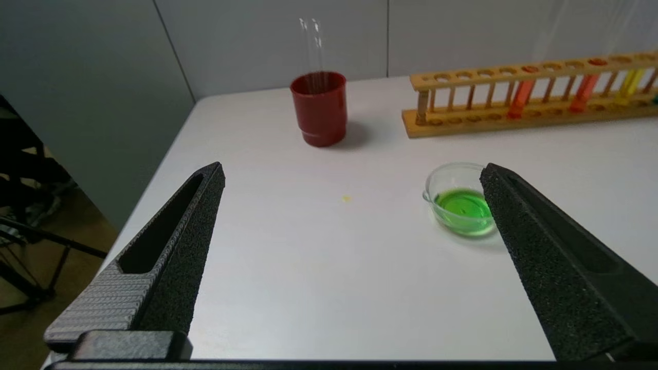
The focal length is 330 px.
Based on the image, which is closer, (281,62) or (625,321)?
(625,321)

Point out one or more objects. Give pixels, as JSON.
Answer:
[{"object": "beaker", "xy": [457, 203]}]

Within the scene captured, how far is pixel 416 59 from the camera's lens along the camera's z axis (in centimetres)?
64.3

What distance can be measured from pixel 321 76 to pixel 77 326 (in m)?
0.49

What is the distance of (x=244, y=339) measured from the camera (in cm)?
30.1

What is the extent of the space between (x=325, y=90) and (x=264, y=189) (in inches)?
7.46

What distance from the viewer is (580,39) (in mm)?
614

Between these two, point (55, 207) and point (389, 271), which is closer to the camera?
point (389, 271)

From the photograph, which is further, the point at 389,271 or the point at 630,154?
the point at 630,154

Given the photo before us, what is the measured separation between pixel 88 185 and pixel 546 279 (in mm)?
1100

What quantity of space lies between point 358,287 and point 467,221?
0.13 m

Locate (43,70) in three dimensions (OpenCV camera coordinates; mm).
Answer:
(-579, -231, 674)

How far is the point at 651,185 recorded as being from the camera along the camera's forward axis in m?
0.38

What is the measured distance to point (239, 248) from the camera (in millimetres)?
378

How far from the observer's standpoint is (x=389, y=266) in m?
0.34

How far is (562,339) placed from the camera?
3.09 inches

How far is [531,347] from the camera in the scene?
27.0 centimetres

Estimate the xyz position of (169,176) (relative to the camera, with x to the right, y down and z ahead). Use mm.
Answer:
(-231, -10, 489)
